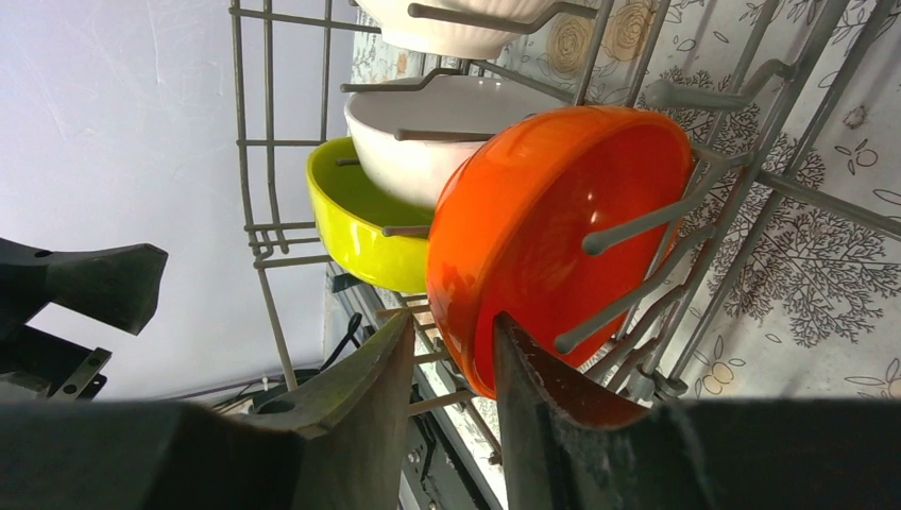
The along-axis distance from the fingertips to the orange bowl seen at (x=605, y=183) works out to 0.045 metres.
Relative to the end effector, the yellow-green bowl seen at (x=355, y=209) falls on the left.
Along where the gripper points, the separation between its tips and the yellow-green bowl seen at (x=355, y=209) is 0.074 metres.
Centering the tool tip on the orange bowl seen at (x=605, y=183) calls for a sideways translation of 0.054 metres right.
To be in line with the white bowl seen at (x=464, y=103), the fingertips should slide 0.006 metres right.
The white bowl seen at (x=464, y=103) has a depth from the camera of 0.233 metres.
